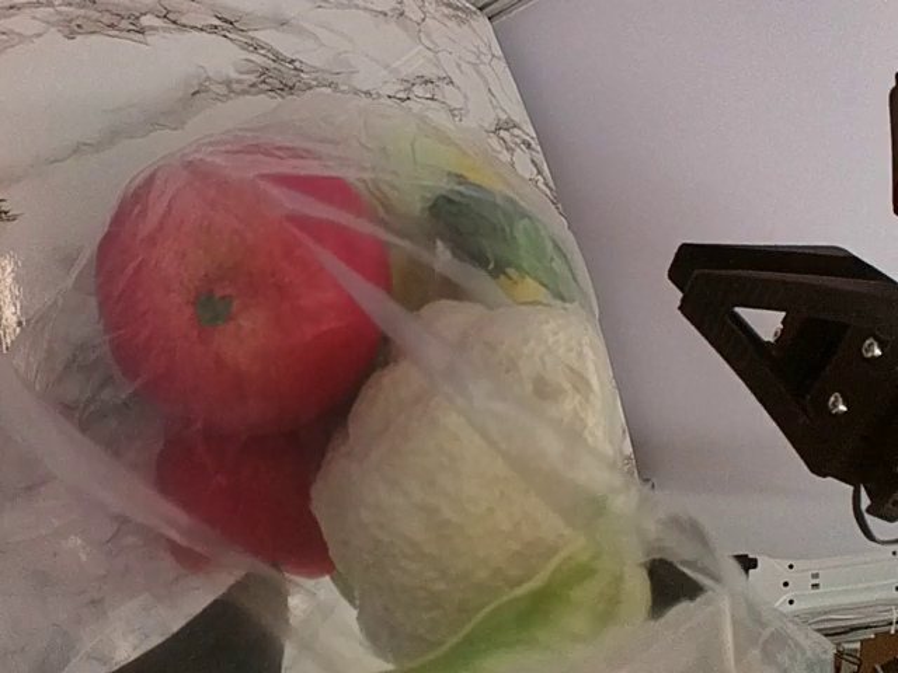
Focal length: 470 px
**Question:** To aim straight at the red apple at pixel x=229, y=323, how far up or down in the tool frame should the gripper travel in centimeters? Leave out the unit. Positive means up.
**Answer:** +4.4

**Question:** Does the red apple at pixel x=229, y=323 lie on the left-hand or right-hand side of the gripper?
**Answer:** left

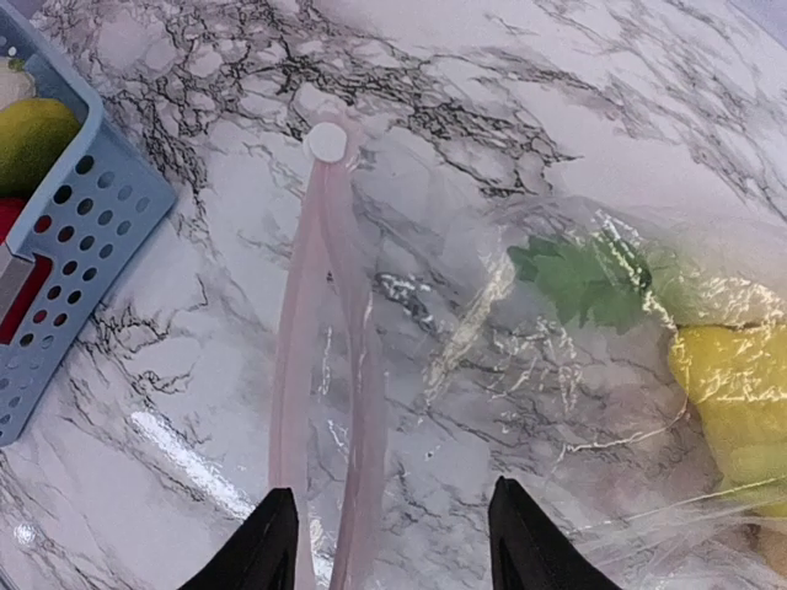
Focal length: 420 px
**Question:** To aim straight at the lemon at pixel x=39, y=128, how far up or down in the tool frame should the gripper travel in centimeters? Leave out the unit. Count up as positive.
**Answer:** +9.3

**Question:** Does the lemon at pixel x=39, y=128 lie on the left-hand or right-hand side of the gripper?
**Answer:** left

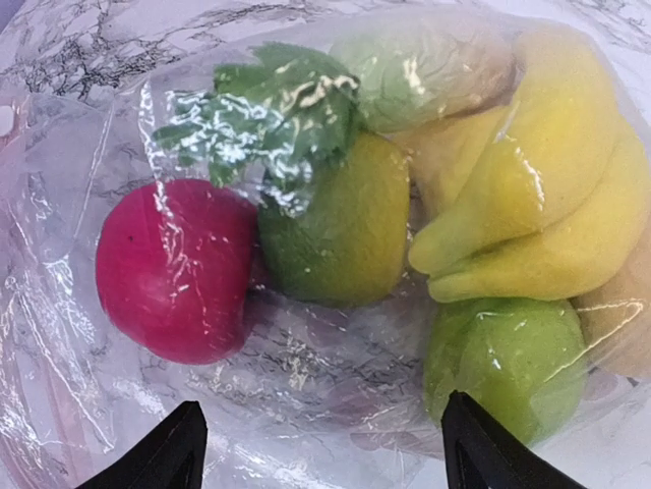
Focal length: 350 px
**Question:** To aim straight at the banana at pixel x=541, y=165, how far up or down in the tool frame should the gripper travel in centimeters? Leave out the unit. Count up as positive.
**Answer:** +7.1

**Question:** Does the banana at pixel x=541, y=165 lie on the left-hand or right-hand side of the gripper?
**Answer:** right

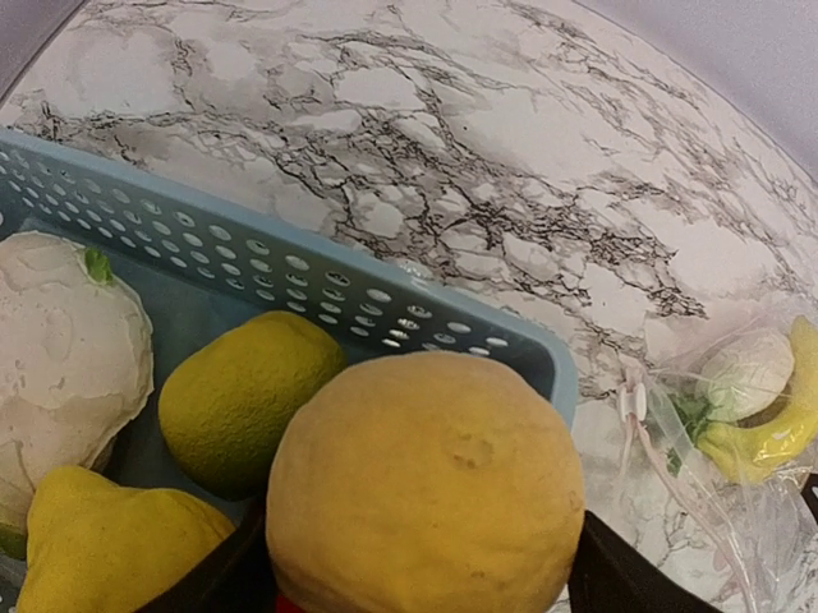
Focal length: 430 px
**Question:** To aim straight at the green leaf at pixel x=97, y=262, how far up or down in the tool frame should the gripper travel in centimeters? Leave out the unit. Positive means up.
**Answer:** +5.2

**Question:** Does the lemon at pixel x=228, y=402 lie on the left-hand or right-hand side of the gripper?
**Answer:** left

